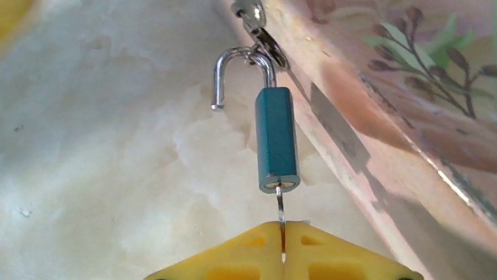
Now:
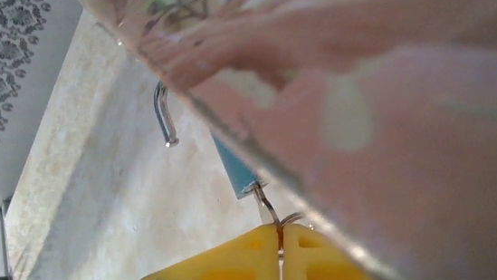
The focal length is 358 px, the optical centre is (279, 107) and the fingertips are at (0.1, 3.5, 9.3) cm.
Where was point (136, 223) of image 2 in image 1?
[30, 208]
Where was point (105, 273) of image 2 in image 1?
out of view
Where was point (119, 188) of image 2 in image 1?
[9, 149]
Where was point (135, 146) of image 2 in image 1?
[62, 106]
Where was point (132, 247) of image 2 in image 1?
[10, 240]
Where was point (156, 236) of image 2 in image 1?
[67, 238]
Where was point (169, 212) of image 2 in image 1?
[105, 216]
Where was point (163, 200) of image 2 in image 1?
[96, 197]
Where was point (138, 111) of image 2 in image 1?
[83, 67]
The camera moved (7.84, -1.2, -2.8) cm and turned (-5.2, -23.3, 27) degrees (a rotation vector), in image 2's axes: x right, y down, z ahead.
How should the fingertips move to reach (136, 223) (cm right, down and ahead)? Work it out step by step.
Match in image 1: (30, 208)
Lens distortion: small
With the camera's turn undone = (30, 208) rotated by (5.2, 23.3, -27) degrees = (256, 217)
Shift in x = 256 - 136 = 120 px
Pixels from centre = 256 - 279 = -23 px
Depth = (focal length * move right - pixels from centre * move ahead) / shift = (358 * 7.84 - (-23) * (-2.8)) / 120 = (2806.72 - 64.4) / 120 = 2742.32 / 120 = 22.9 cm
Right of the camera = (x - centre x) * depth / focal length = (136 - 279) * 22.9 / 358 = -9.1 cm
Down from the camera = (y - centre y) * depth / focal length = (223 - 107) * 22.9 / 358 = 7.4 cm
From the fingertips = (right, down, depth) - fingertips = (-9.1, 7.4, 22.9) - (0.1, 3.5, 9.3) = (-9.2, 3.9, 13.6) cm
Is that point where the fingertips would close? no
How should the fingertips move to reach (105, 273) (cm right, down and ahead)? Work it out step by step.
Match in image 1: out of view, so can't triangulate
Estimated depth ≈ 24.0 cm
Right of the camera ≈ -11.8 cm
Down from the camera ≈ 11.3 cm
From the fingertips = (right, down, depth) - fingertips = (-11.8, 11.3, 24.0) - (0.1, 3.5, 9.3) = (-11.9, 7.8, 14.7) cm
Is that point where the fingertips would close? no
